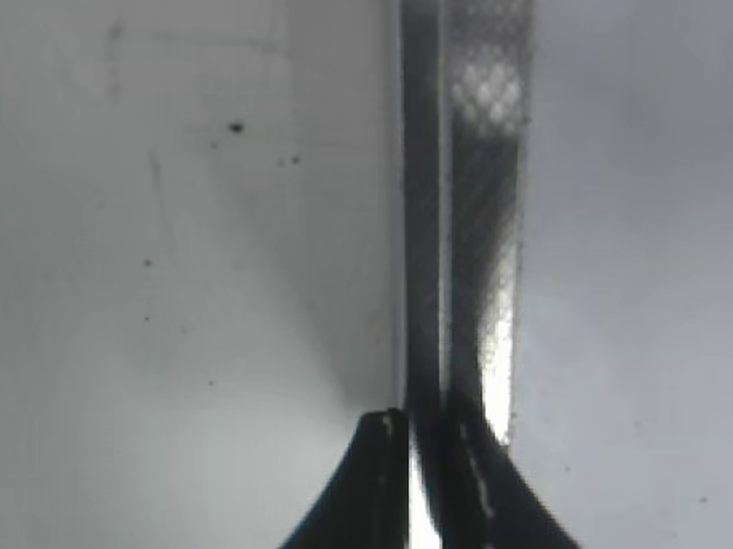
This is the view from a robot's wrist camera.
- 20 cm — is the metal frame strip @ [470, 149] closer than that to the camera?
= yes
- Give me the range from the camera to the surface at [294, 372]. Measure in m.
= 0.120
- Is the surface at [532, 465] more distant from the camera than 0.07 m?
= yes
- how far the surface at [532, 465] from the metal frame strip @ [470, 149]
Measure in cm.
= 5.3
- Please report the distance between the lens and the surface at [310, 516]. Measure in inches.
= 3.5
